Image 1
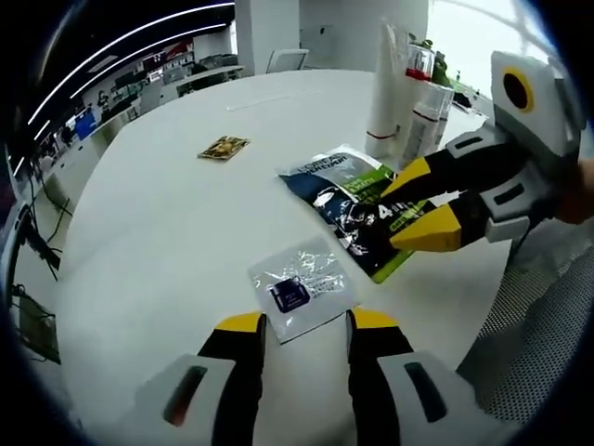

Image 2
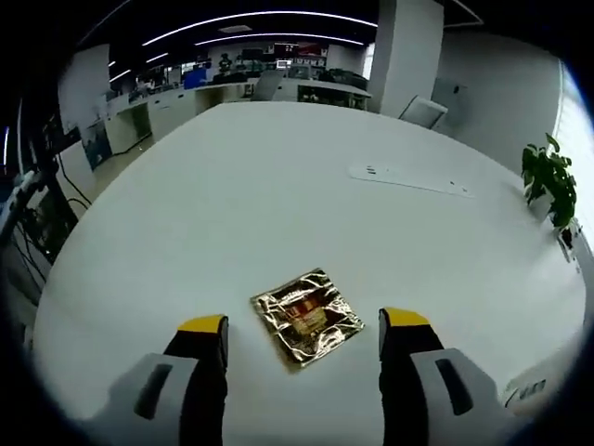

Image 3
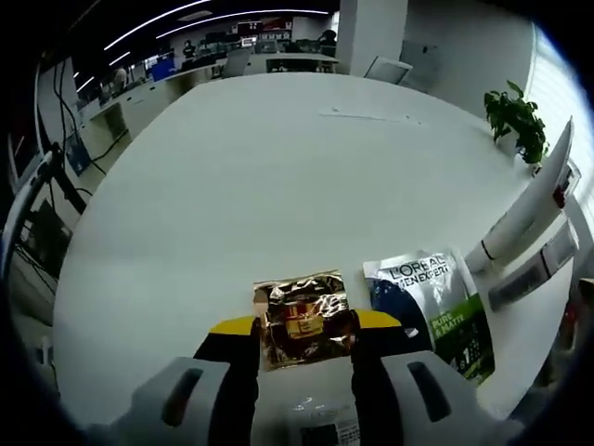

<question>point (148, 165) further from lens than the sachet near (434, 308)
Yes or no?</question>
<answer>Yes</answer>
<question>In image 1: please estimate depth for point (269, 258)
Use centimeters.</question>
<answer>15.3</answer>
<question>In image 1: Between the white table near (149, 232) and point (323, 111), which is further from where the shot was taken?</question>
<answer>point (323, 111)</answer>
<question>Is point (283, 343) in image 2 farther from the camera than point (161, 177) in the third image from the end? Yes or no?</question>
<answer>No</answer>
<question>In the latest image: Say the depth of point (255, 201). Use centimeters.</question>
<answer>19.5</answer>
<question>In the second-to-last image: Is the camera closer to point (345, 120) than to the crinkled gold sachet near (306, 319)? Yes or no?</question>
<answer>No</answer>
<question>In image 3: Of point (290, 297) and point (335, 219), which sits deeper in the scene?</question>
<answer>point (335, 219)</answer>
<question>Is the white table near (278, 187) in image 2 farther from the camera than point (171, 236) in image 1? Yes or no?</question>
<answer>Yes</answer>
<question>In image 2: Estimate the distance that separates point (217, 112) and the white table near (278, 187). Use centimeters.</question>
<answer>53.6</answer>
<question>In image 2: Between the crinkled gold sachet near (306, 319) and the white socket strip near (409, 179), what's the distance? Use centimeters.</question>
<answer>28.9</answer>
